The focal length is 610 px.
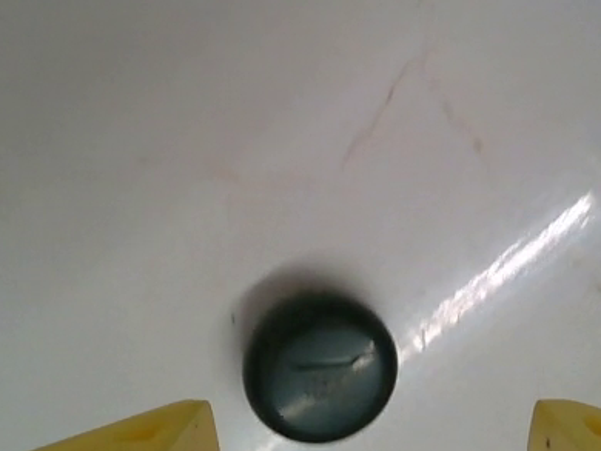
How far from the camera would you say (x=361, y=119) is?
0.193 metres

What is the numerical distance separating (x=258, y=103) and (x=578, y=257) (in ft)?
0.409

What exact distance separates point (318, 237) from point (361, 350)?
0.039 m

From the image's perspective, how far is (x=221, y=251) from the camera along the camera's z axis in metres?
0.197

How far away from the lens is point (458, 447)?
21.8cm

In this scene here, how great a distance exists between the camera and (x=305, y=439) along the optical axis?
0.629 feet

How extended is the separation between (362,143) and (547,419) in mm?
126

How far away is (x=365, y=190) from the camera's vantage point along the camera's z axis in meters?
0.197

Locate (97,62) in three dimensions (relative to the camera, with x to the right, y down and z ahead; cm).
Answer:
(-5.9, -4.8, 18.3)

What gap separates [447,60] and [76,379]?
157 mm

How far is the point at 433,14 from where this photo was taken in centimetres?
18.8

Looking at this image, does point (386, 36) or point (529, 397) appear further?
point (529, 397)

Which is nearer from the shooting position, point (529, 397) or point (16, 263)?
point (16, 263)

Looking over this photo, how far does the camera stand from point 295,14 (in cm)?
18.5

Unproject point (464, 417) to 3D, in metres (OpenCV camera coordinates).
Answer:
(0.059, 0.070, 0.216)

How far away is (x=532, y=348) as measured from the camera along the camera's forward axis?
214mm

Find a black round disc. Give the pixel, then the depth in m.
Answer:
(319, 365), 0.186 m
